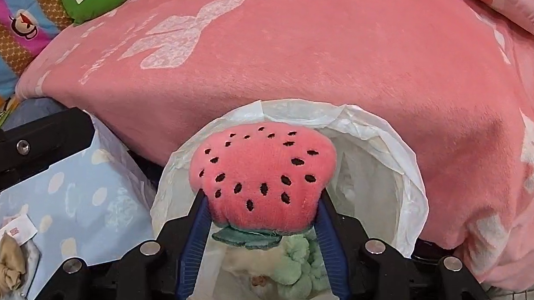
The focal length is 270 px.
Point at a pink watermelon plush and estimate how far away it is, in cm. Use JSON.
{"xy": [263, 177], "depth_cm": 10.8}
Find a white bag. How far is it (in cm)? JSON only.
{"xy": [375, 185], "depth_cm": 26.9}
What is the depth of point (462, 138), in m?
0.232
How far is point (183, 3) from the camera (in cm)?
65.5
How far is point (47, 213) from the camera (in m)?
0.315
